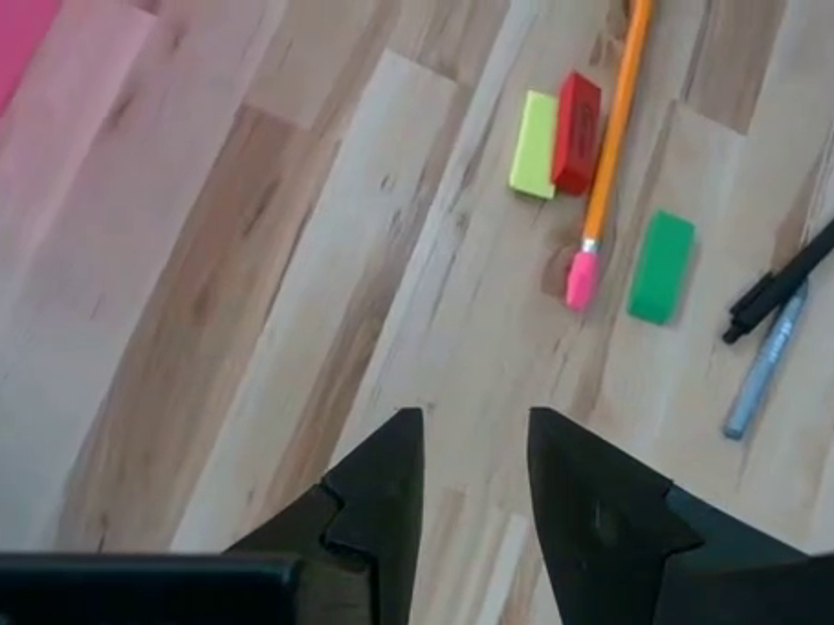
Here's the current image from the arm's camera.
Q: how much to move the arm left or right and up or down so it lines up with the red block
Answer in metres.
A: Adjust 0.054m right and 0.051m up.
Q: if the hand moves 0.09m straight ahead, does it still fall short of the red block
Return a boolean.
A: true
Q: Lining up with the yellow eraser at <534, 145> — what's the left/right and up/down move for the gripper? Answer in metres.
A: Needs 0.035m right and 0.045m up to point at the yellow eraser at <534, 145>.
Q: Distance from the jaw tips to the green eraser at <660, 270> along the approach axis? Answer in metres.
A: Something like 0.168m.
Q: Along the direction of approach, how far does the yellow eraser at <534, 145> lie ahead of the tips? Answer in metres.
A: Around 0.183m to go.
